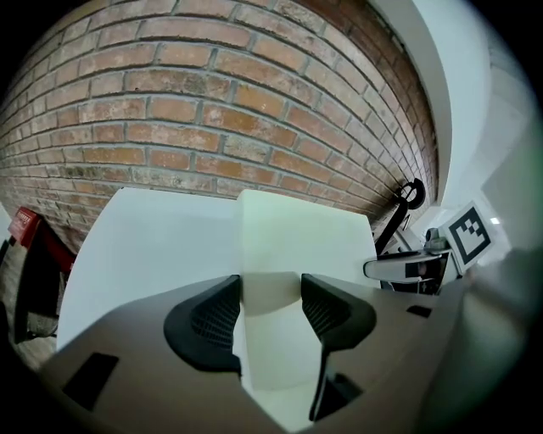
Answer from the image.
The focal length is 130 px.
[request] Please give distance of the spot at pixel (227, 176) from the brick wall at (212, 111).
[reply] Somewhere around 16.7 centimetres.
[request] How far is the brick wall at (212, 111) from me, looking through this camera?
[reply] 21.6 centimetres or so.
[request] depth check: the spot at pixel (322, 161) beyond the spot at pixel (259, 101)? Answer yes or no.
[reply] Yes
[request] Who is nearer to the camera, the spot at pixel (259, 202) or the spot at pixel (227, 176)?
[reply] The spot at pixel (259, 202) is nearer.
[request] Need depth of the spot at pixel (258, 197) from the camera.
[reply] It's roughly 10.4 centimetres from the lens.
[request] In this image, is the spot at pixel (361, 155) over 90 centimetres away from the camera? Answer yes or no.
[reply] No
